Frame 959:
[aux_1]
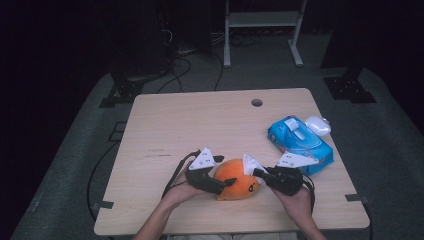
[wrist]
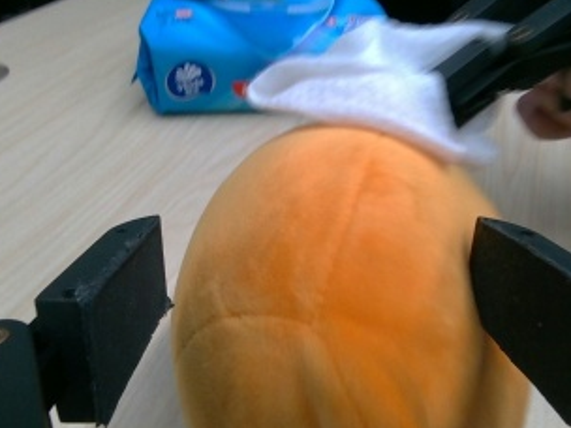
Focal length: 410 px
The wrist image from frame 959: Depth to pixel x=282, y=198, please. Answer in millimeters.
Somewhere near 109mm.
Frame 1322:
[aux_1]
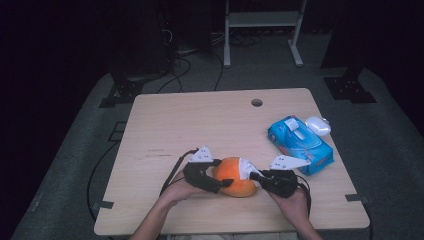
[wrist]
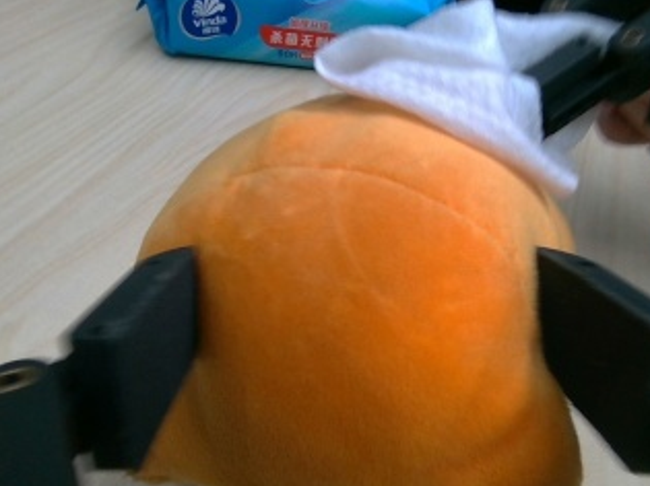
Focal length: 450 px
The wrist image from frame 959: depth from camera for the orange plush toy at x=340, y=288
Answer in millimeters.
99mm.
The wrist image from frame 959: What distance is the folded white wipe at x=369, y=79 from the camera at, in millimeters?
Estimated at 125mm.
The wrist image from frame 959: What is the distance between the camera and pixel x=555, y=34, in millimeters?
That's 130mm.
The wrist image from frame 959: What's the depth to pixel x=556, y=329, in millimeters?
Roughly 71mm from the viewpoint.
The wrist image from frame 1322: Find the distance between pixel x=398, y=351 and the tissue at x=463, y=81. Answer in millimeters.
72mm
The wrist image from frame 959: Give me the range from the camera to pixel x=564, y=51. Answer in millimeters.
131mm, roughly.
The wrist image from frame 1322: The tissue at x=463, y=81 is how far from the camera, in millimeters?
That's 111mm.
